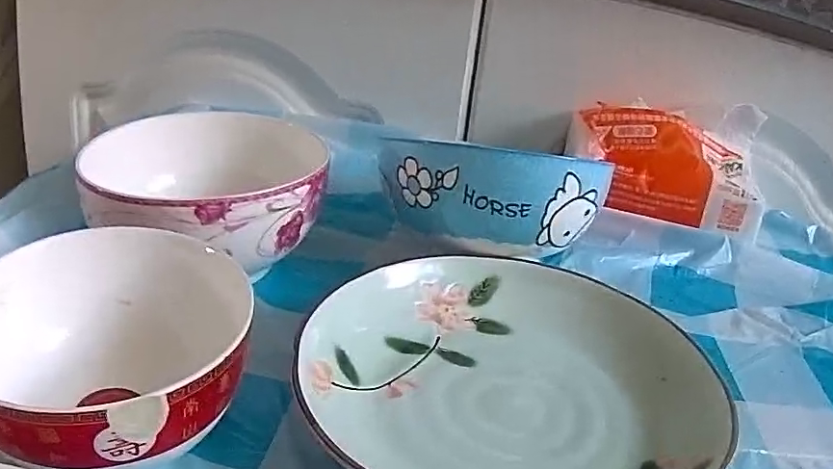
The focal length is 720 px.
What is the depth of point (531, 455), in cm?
26.2
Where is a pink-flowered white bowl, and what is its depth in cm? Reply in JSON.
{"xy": [176, 168], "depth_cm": 36.0}
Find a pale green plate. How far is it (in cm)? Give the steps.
Location: (503, 398)
Endpoints: (296, 355), (735, 443)
Apparent size = √((735 - 296)² + (443 - 355)²) = 448 px
Actual size ≈ 16.3 cm
Depth = focal length × actual size / apparent size = 720 × 16.3 / 448 = 26.2 cm
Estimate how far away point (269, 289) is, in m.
0.339
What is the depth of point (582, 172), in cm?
31.5
